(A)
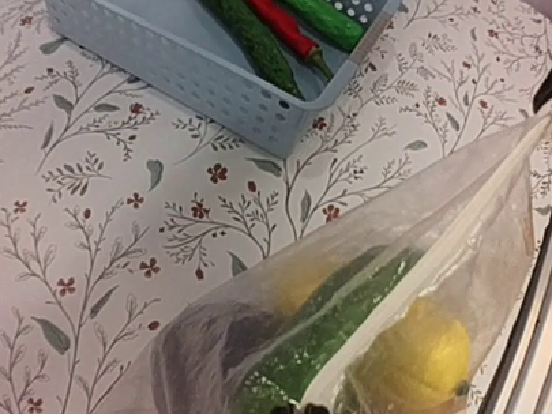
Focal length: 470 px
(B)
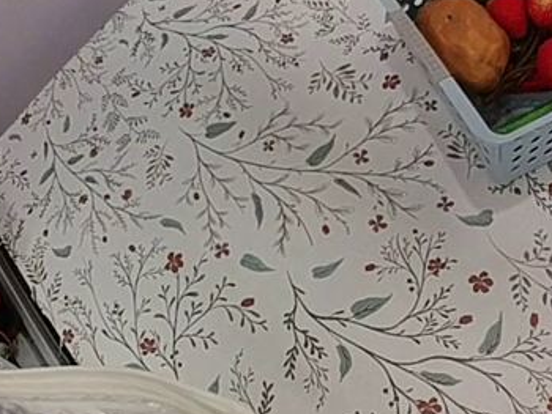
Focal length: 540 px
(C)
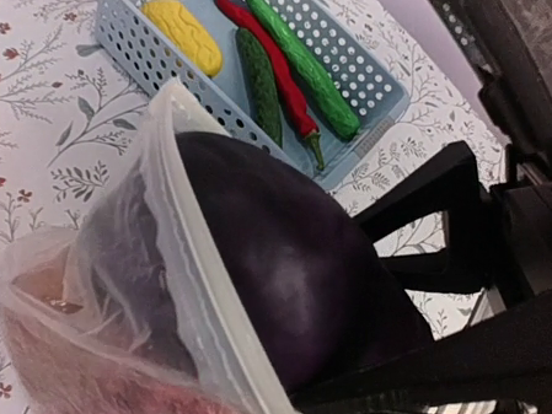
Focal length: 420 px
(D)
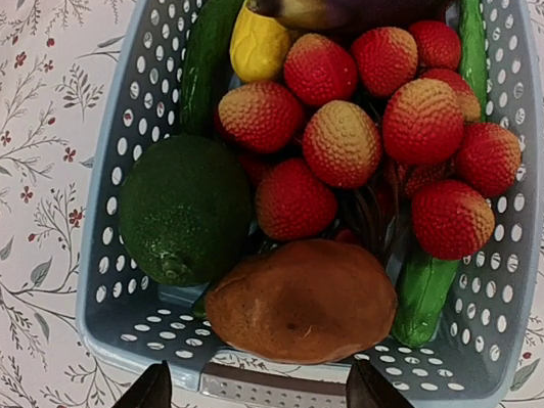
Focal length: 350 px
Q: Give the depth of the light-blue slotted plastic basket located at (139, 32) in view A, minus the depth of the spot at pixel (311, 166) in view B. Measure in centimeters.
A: -12.9
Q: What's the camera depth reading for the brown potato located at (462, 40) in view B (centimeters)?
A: 36.4
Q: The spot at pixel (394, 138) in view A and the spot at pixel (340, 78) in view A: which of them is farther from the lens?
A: spot at pixel (394, 138) in view A
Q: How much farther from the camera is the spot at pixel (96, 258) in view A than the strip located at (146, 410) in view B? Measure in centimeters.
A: 21.3
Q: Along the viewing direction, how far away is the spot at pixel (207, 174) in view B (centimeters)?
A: 49.3
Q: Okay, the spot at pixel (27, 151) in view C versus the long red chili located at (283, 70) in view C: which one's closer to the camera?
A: spot at pixel (27, 151) in view C
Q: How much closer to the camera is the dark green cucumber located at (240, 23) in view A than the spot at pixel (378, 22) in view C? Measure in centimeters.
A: 25.2
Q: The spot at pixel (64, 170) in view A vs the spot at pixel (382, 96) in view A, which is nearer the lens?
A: spot at pixel (64, 170) in view A
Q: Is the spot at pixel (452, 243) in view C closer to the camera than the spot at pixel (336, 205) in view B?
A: yep
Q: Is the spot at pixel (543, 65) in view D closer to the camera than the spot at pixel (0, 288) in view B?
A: yep
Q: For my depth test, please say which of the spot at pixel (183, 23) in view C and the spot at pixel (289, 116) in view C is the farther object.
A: spot at pixel (289, 116) in view C
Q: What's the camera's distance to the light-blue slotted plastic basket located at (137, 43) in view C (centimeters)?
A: 34.3
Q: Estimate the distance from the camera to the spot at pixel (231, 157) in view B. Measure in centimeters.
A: 49.3
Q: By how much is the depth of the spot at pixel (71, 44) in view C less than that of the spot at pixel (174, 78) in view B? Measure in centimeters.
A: 19.4
